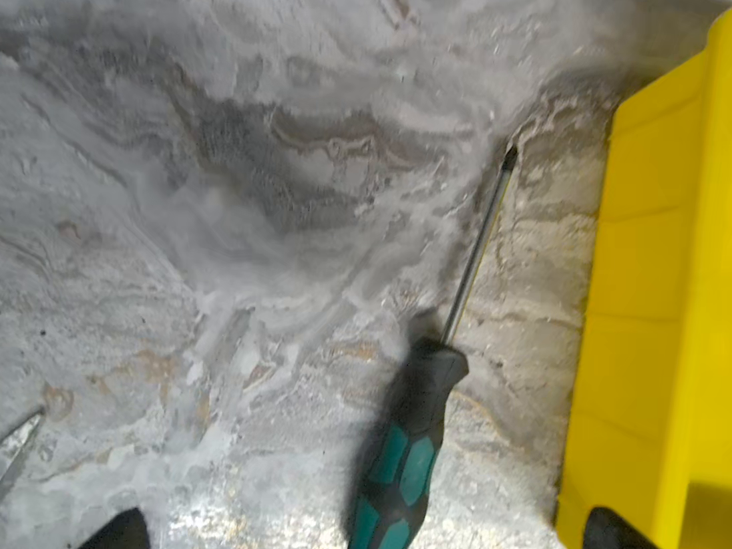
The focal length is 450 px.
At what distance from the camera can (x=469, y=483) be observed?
22.3cm

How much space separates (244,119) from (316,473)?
16.5cm

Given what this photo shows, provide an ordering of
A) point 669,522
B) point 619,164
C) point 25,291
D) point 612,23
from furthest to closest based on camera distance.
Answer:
point 612,23, point 619,164, point 25,291, point 669,522

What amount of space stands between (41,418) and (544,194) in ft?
0.86

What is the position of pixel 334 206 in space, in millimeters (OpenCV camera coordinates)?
(-16, -31, 224)

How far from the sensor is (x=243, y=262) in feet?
0.71

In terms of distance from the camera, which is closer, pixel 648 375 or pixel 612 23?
pixel 648 375

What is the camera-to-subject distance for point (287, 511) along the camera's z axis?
21.2 cm

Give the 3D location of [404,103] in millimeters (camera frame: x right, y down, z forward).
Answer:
(20, -81, 232)

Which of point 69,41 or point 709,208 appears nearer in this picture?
point 709,208

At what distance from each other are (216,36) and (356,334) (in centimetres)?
15.2

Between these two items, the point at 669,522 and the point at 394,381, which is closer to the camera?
the point at 669,522

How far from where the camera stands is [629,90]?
24.8cm

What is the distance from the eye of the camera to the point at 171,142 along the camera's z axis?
21.8cm

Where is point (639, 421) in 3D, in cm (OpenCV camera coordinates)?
(11.0, 5.5, 17.7)

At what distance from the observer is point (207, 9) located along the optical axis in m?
0.22

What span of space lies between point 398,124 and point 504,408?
0.15 m

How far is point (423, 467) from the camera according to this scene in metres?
0.20

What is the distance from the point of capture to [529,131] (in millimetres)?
238

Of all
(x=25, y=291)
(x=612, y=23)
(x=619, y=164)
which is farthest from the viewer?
(x=612, y=23)

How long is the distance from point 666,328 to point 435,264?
0.334 ft

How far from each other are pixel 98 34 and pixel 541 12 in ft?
0.73

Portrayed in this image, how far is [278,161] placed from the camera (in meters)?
0.22
